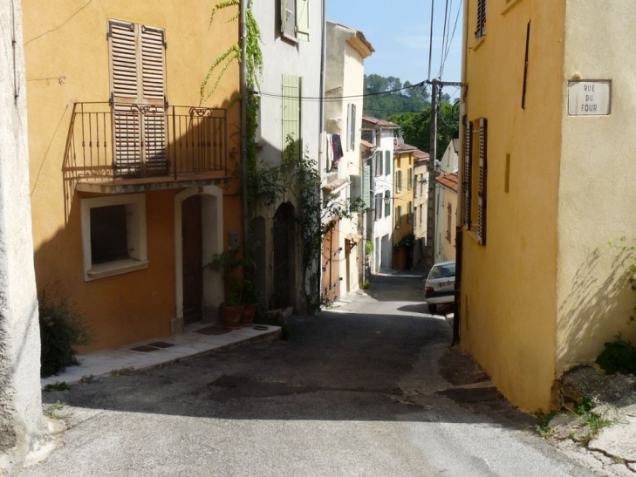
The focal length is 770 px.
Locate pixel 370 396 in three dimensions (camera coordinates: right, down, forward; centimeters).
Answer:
(57, 172, 834)

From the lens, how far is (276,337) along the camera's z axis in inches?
534

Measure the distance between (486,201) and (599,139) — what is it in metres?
3.76

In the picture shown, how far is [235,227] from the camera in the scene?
14429mm

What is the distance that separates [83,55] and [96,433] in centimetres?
588

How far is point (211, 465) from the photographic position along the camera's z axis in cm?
566

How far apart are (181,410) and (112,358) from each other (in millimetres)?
3157

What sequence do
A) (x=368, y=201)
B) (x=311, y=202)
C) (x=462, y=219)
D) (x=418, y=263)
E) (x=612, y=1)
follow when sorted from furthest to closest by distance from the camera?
(x=418, y=263) > (x=368, y=201) > (x=311, y=202) > (x=462, y=219) > (x=612, y=1)

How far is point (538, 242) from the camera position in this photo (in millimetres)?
7161

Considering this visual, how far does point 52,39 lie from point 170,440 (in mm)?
5854

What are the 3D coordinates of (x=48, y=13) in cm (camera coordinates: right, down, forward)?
(-337, -281, 958)

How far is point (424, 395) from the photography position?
28.1ft

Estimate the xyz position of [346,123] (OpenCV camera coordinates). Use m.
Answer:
(0.95, -3.79, 25.22)

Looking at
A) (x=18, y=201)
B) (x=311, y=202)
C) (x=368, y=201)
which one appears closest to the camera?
(x=18, y=201)

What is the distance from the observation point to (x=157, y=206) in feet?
39.5

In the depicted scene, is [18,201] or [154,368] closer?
[18,201]

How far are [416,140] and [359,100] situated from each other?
39.1 metres

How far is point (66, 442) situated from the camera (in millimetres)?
5909

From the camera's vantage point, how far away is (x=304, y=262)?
60.9 feet

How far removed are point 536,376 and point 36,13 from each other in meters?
7.18

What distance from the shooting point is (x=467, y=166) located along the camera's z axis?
12251 mm

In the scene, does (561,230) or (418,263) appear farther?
(418,263)

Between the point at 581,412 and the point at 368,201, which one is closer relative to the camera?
the point at 581,412
